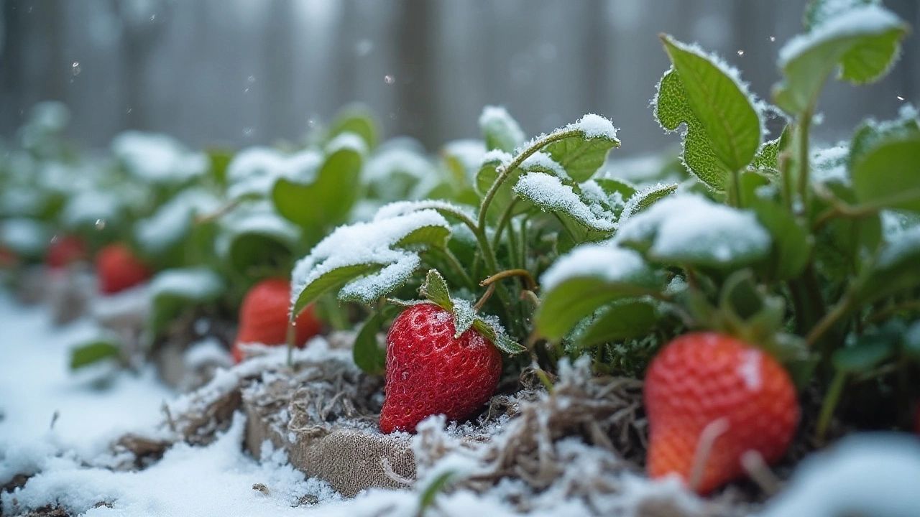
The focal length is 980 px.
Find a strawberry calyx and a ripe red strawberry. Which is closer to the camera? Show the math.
Strawberry calyx: pixel (462, 313), depth ≈ 25.2 cm
Ripe red strawberry: pixel (711, 398), depth ≈ 19.2 cm
Compare the depths: 19.2 < 25.2
Closer to the camera: ripe red strawberry
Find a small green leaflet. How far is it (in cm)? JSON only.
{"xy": [706, 113], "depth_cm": 23.0}
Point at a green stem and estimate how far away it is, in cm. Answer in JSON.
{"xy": [804, 159], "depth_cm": 21.4}
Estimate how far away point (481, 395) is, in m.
0.26
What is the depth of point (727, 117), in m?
0.23
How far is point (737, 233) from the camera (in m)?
0.19
